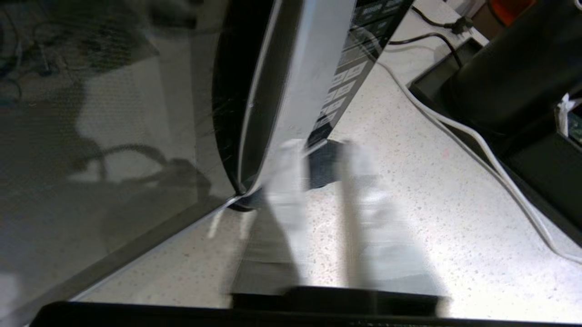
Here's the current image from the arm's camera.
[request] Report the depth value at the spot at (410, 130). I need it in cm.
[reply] around 40.8 centimeters
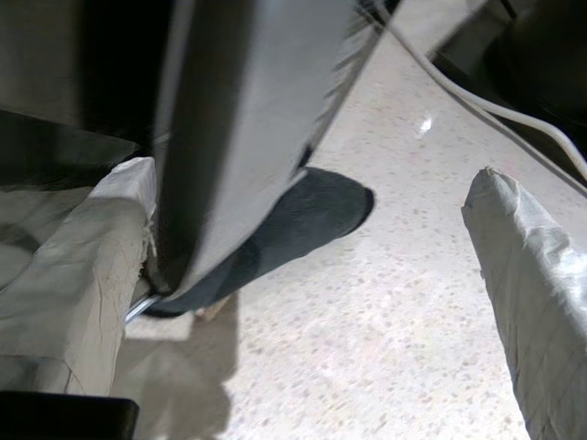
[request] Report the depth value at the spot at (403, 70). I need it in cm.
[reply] around 41.4 centimeters
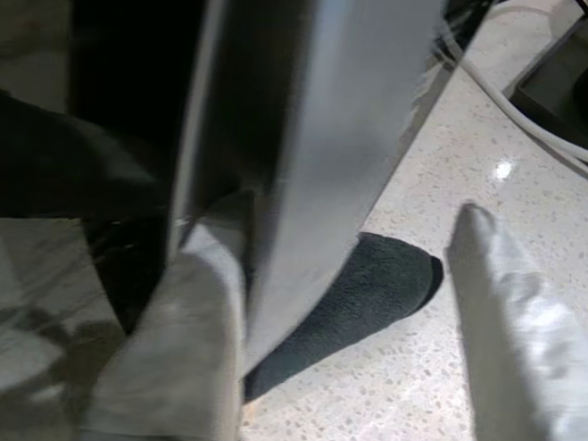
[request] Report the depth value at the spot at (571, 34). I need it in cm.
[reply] around 45.4 centimeters
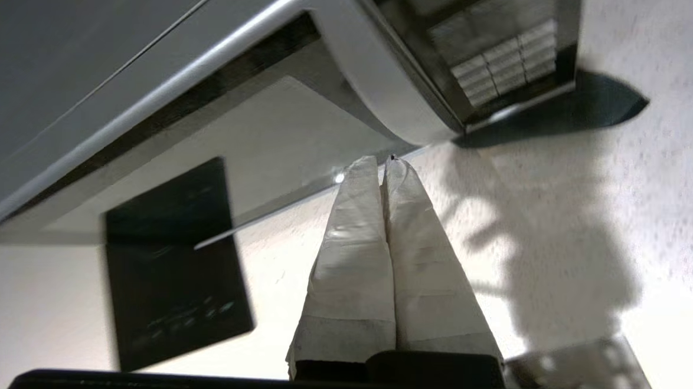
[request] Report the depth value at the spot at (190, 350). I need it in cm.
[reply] around 53.7 centimeters
